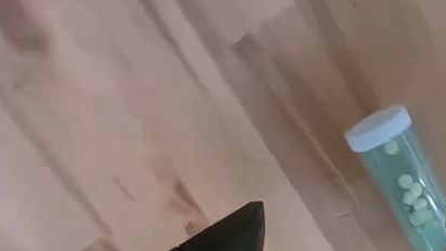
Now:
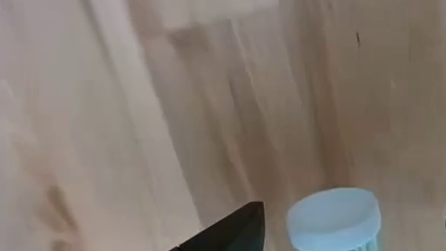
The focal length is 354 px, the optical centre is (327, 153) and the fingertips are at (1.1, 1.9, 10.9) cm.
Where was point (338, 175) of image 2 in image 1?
[371, 105]
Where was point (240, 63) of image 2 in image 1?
[281, 50]
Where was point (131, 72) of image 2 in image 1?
[213, 82]
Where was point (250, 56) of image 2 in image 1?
[287, 43]
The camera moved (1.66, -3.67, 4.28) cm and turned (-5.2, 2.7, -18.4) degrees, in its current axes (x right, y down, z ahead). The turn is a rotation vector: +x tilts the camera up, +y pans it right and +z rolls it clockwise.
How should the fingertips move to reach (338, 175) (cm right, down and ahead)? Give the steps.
Same point in image 1: (371, 105)
Lens distortion: small
Corrected for the turn = (371, 105) rotated by (5.2, -2.7, 18.4) degrees = (373, 87)
Shift in y = 87 − 175 = -88 px
Pixels from centre = 87 − 153 = -66 px
Depth = (focal length × move down − pixels from centre × move ahead) ÷ shift = (354 × (-3.67) − (-66) × 4.28) ÷ (-88) = (-1299.18 − (-282.48)) ÷ (-88) = -1016.7 ÷ (-88) = 11.6 cm
Right of the camera = (x − centre x) × depth ÷ focal length = (338 − 327) × 11.6 ÷ 354 = 0.4 cm
Down from the camera = (y − centre y) × depth ÷ focal length = (175 − 153) × 11.6 ÷ 354 = 0.7 cm
From the fingertips = (right, down, depth) − fingertips = (0.4, 0.7, 11.6) − (1.1, 1.9, 10.9) = (-0.7, -1.2, 0.7) cm
If I closed now, would that point be between the fingertips? maybe
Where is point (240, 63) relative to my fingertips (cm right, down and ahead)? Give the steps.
Same point in image 1: (281, 50)
Lens distortion: small
Corrected for the turn = (281, 50) rotated by (5.2, -2.7, 18.4) degrees = (304, 2)
Shift in x = 304 − 240 = 64 px
Pixels from centre = 304 − 327 = -23 px
Depth = (focal length × move right − pixels from centre × move ahead) ÷ shift = (354 × 1.66 − (-23) × 4.28) ÷ 64 = (587.64 − (-98.44)) ÷ 64 = 686.08 ÷ 64 = 10.7 cm
Right of the camera = (x − centre x) × depth ÷ focal length = (240 − 327) × 10.7 ÷ 354 = -2.6 cm
Down from the camera = (y − centre y) × depth ÷ focal length = (63 − 153) × 10.7 ÷ 354 = -2.7 cm
From the fingertips = (right, down, depth) − fingertips = (-2.6, -2.7, 10.7) − (1.1, 1.9, 10.9) = (-3.7, -4.6, -0.2) cm
If I closed now, would that point be between the fingertips? no
